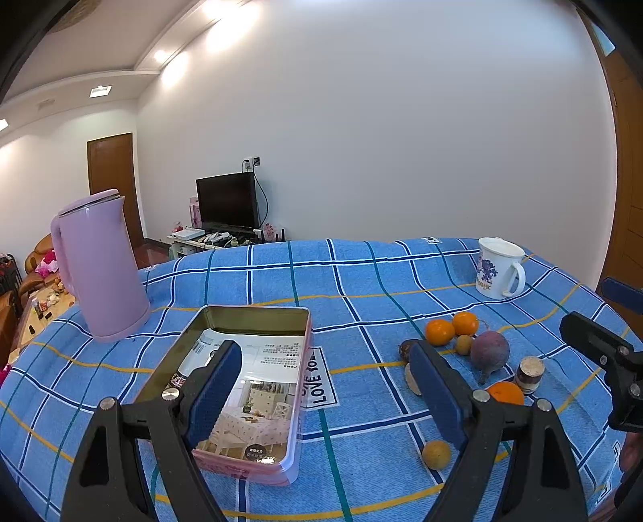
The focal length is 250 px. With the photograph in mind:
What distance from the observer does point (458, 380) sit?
0.08 metres

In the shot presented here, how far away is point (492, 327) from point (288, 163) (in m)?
1.67

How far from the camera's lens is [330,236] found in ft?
5.51

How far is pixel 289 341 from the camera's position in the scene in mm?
308

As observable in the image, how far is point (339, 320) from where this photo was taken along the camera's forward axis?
348 mm

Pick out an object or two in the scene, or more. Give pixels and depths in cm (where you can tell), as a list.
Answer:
- pink open tin box (241, 381)
- white mug (498, 267): 35.9 cm
- lilac kettle (99, 265)

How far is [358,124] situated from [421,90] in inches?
17.69

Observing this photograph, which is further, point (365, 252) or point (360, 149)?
point (360, 149)

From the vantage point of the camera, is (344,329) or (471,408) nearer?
(471,408)

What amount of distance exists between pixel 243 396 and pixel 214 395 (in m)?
0.17

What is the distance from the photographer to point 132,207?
3186 millimetres

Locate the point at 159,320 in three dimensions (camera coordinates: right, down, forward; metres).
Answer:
(-0.273, 0.073, 0.339)

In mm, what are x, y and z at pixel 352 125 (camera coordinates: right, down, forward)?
(171, -924, 1306)

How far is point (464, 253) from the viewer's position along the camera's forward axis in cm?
48.0

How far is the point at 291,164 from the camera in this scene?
1617mm

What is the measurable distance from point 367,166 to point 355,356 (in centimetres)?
134.6

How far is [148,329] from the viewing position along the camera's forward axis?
1.034ft

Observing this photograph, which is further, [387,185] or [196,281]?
[387,185]
